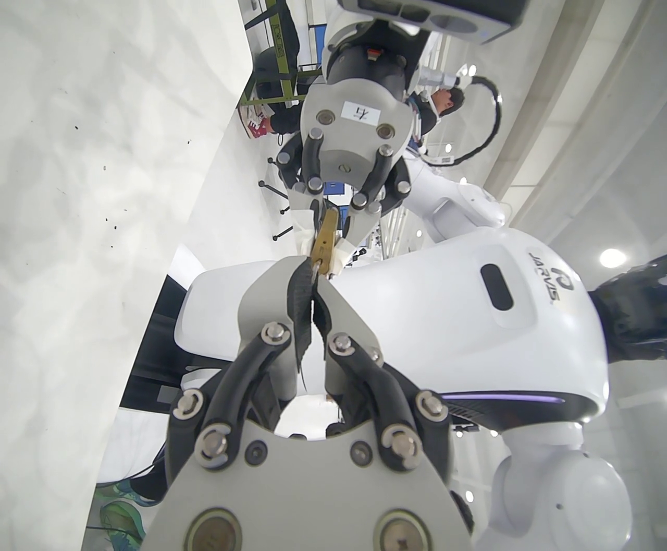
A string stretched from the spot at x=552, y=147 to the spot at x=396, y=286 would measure 510.0 cm.
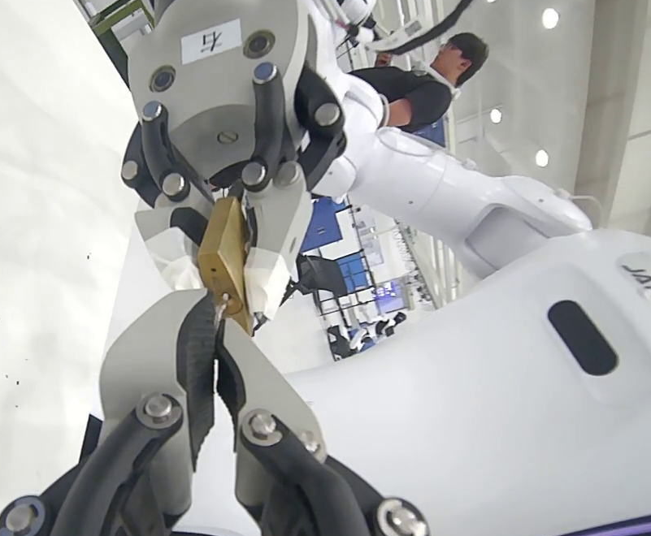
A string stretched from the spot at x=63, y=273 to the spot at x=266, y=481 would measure 34.9 cm.
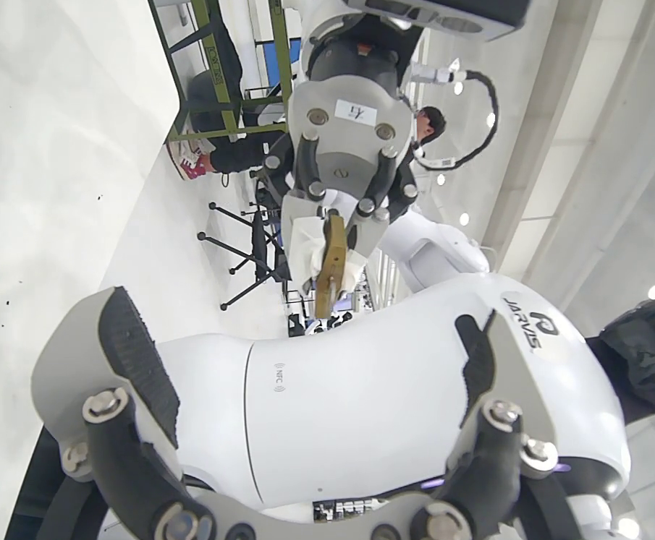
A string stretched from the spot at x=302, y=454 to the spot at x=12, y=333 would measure 28.6 cm.
